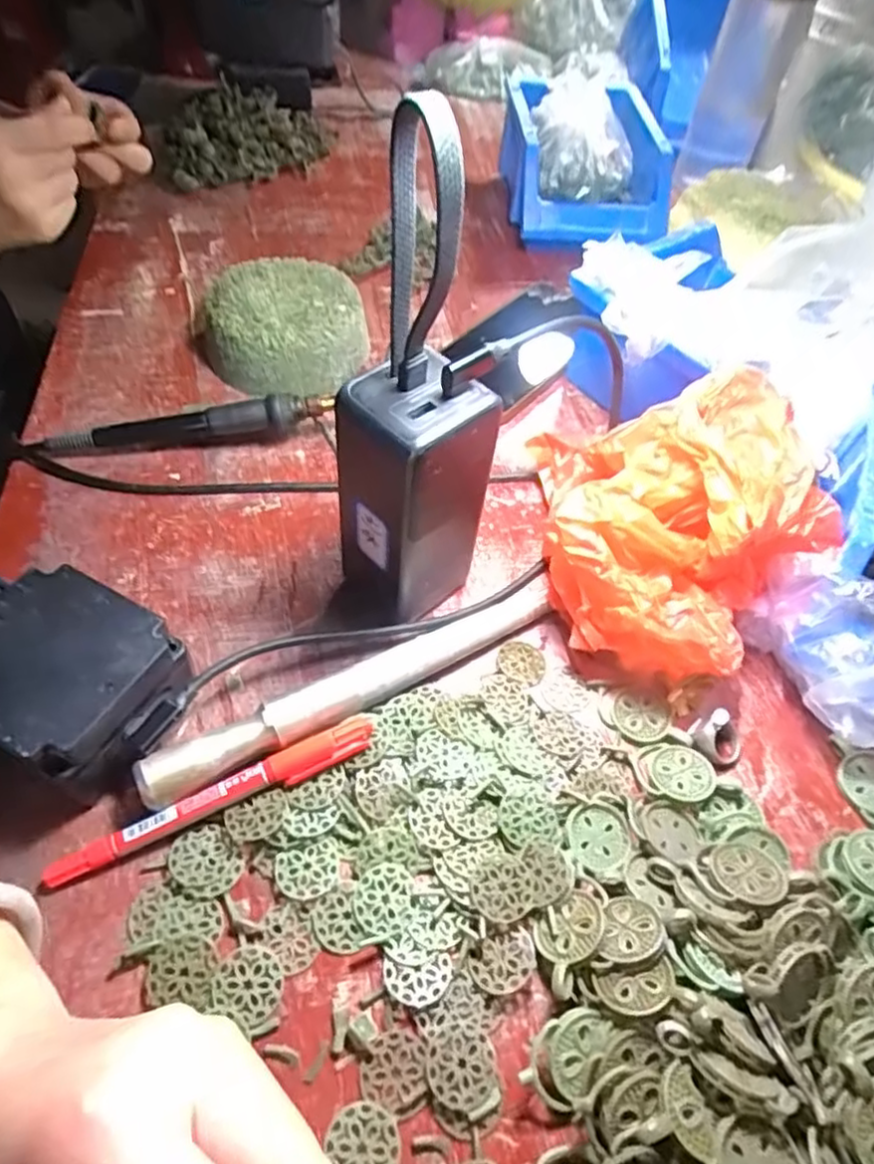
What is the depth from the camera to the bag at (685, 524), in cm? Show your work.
Edge pixels: (550, 597), (829, 496)
Actual size parallel to the image plane ~ 15.5 cm
Size in the image = sqrt((829 - 550)**2 + (597 - 496)**2) = 297 px
Focal length ~ 680 px
Depth = focal length * actual size / size in the image = 680 * 15.5 / 297 = 35.5 cm
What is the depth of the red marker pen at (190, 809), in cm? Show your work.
Edge pixels: (41, 884), (372, 727)
Actual size parallel to the image plane ~ 15.6 cm
Size in the image = sqrt((372 - 41)**2 + (884 - 727)**2) = 366 px
Depth = focal length * actual size / size in the image = 680 * 15.6 / 366 = 29.0 cm
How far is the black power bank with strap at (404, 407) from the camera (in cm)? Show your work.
Edge pixels: (420, 90), (417, 618)
Actual size parallel to the image plane ~ 22.2 cm
Size in the image = sqrt((420 - 417)**2 + (618 - 90)**2) = 528 px
Depth = focal length * actual size / size in the image = 680 * 22.2 / 528 = 28.6 cm
